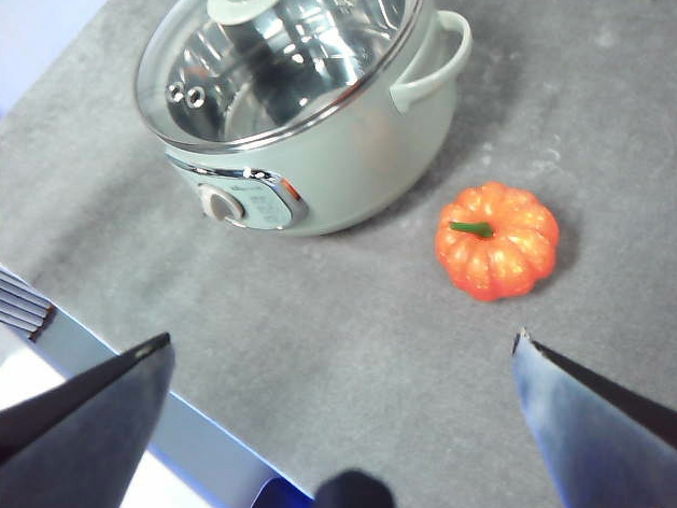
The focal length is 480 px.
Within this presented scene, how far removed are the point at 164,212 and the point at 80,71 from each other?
372mm

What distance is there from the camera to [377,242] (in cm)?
40.9

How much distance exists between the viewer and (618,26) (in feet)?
1.387

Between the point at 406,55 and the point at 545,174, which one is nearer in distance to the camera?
the point at 406,55

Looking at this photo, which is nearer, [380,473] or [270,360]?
[380,473]

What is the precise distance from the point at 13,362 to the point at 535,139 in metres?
0.539

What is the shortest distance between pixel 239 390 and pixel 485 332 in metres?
0.197

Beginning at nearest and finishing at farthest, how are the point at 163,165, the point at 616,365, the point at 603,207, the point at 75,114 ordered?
the point at 616,365 < the point at 603,207 < the point at 163,165 < the point at 75,114

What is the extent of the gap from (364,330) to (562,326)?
5.52 inches

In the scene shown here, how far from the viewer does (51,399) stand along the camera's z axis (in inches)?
3.56

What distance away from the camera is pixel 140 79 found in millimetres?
414

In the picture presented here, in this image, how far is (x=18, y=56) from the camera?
0.766m

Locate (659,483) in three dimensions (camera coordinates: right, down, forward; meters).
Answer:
(0.053, 0.038, 0.080)

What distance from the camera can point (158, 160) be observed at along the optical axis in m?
0.567

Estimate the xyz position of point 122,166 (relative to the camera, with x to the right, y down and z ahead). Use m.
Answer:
(-0.258, -0.105, 0.586)

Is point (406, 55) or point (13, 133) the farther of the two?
point (13, 133)

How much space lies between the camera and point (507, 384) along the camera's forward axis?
0.321 m

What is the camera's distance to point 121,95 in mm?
662

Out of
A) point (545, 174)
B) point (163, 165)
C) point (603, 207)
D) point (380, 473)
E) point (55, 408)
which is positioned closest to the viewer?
point (55, 408)

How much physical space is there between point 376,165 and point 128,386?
0.908 ft

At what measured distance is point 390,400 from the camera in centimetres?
34.3

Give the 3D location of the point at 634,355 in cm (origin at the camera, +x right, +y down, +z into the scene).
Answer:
(18.4, 6.3, 30.2)

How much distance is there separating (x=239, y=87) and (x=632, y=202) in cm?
36.1
